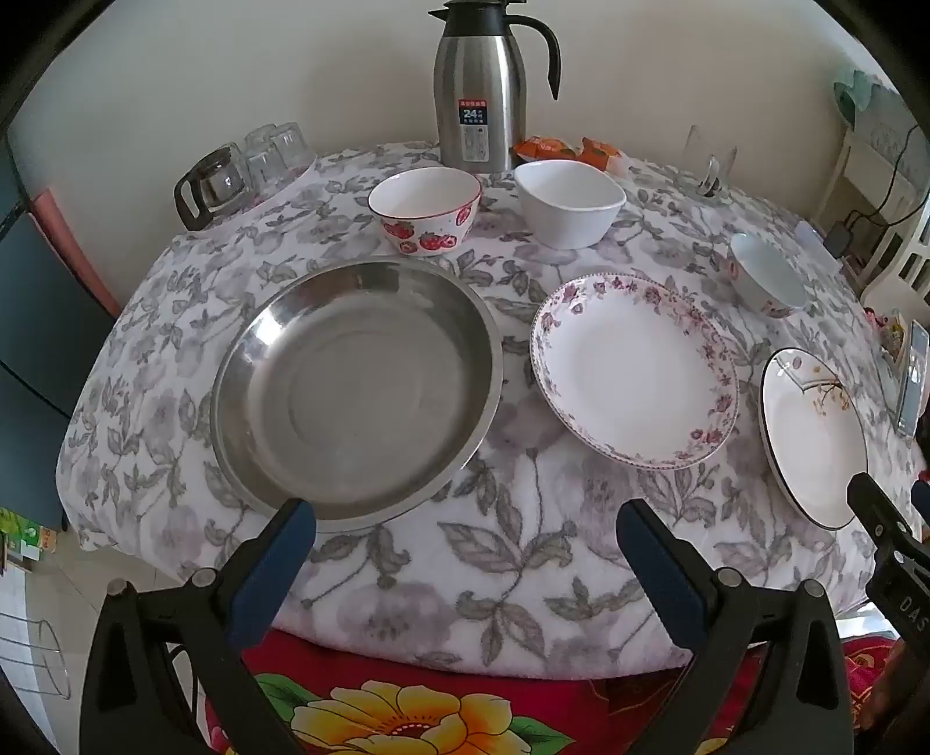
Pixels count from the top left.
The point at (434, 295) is 1.7 cm above the tabletop.
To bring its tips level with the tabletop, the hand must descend 10.3 cm.
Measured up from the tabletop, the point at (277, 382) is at 0.0 cm.
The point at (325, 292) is 1.9 cm above the tabletop.
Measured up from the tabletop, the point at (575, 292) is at 1.9 cm.
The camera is 23.4 cm above the tabletop.
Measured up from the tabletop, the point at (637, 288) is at 1.9 cm.
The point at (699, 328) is 1.8 cm above the tabletop.
